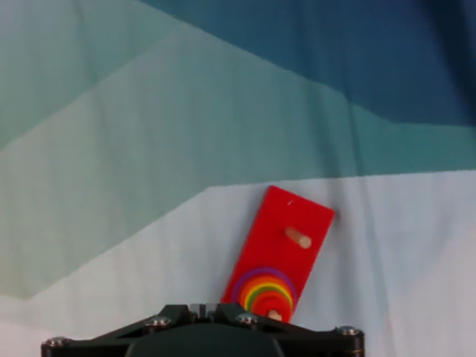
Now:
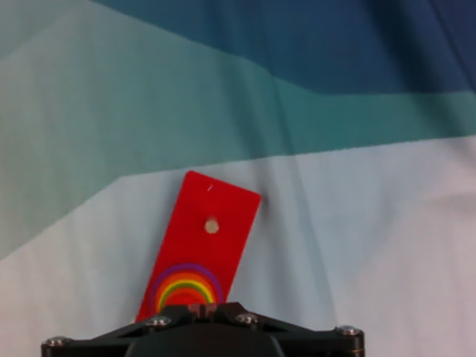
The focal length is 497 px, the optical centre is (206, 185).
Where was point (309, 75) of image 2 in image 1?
[383, 105]
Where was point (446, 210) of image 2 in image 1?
out of view
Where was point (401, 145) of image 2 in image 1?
[460, 173]
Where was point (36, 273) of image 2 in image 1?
[130, 268]
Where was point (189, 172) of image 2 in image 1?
[271, 187]
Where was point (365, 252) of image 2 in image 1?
[420, 266]
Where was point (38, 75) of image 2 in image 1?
[140, 91]
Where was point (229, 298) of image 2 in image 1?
[300, 301]
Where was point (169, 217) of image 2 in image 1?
[250, 225]
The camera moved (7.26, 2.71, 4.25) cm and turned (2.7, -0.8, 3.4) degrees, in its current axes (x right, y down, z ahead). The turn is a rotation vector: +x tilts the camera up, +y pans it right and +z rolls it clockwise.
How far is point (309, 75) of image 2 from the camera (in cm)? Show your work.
Same point in image 1: (383, 105)
Lens distortion: small
Without the rotation = (383, 105) rotated by (-2.7, 0.8, -3.4) degrees = (385, 118)
Disparity in x = 385 - 309 = 76 px
Pixels from centre = 385 - 206 = 179 px
Depth = (focal length * move right - pixels from centre * move ahead) / disparity = (497 * 7.26 - 179 * 4.25) / 76 = (3608.22 - 760.75) / 76 = 2847.47 / 76 = 37.5 cm
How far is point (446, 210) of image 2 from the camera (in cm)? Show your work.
Same point in image 1: out of view, so can't triangulate
Estimated depth ≈ 37.5 cm
